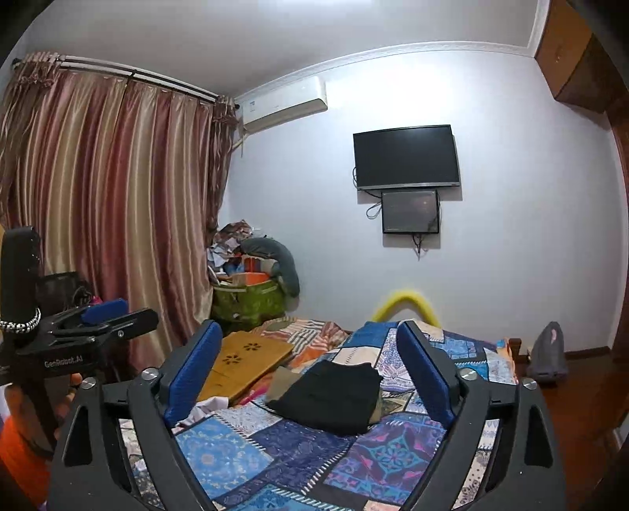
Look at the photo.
How far off is the point at (500, 149) from whoever took this picture? I need it in cm.
=> 114 cm
How much distance separates the camera from the point at (248, 152)? I need it in cm.
=> 218 cm
Depth estimate for the point at (416, 138), please. I need it in cm.
=> 138 cm
I want to know how far the point at (231, 116) is from the point at (416, 138). I need it in cm.
=> 180 cm
Distance from camera: which is greater, the point at (453, 305) or the point at (231, 116)?
=> the point at (231, 116)
Check whether the point at (222, 320) lies at a greater depth than the point at (327, 416).
=> yes
how far between the point at (248, 152) and the point at (500, 149)
I need it in cm.
=> 219 cm
